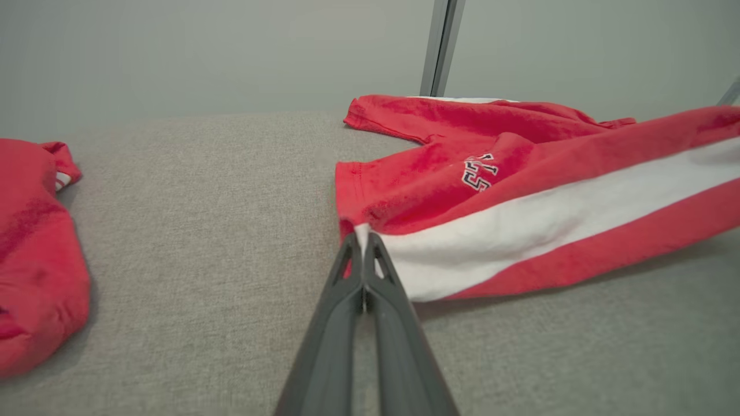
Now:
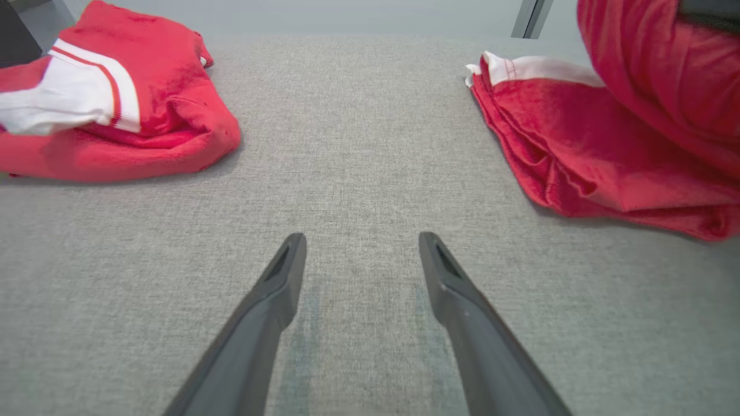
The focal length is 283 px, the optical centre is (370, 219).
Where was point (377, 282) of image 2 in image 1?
out of view
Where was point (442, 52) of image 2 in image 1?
[347, 136]
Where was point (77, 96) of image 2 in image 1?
out of view
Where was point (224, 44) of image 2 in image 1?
[101, 145]
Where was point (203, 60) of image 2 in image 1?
[65, 179]
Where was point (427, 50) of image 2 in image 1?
[332, 135]
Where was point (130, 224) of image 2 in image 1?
out of view
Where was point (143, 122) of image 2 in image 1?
out of view
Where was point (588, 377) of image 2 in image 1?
out of view
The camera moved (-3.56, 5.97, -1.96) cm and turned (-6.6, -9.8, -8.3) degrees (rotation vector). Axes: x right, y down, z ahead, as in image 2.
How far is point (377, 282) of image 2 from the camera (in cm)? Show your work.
Match in image 1: out of view, so can't triangulate
Estimated depth: about 12.7 cm
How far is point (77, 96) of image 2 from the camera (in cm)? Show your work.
Match in image 1: out of view, so can't triangulate
Estimated depth: about 14.4 cm
